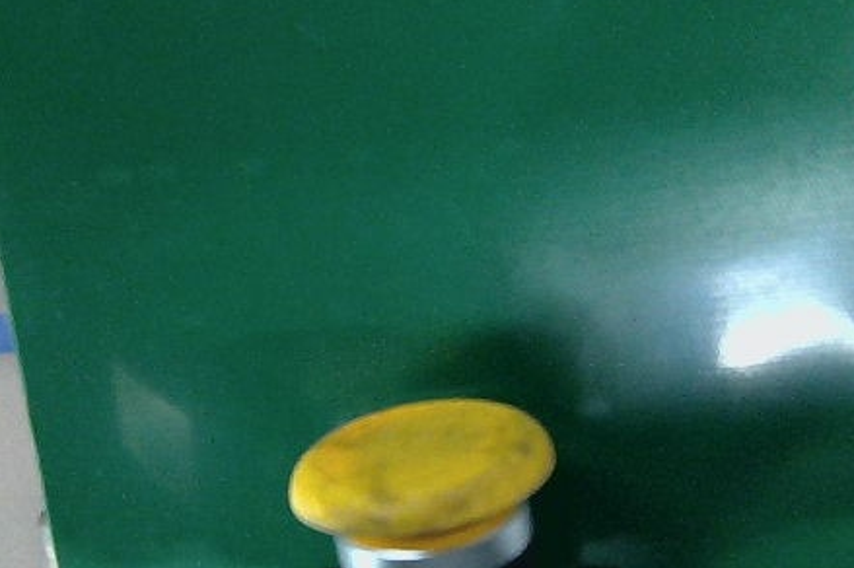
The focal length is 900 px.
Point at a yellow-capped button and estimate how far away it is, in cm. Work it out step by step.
Position in the image: (427, 473)
Edges: (292, 474), (547, 474)
Size in pixels = 547 - 292 = 255 px
Actual size ≈ 3.9 cm
Depth = focal length * actual size / size in pixels = 900 * 3.9 / 255 = 13.8 cm
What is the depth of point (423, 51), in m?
0.143
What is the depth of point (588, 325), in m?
0.151
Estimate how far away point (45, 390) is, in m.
0.155
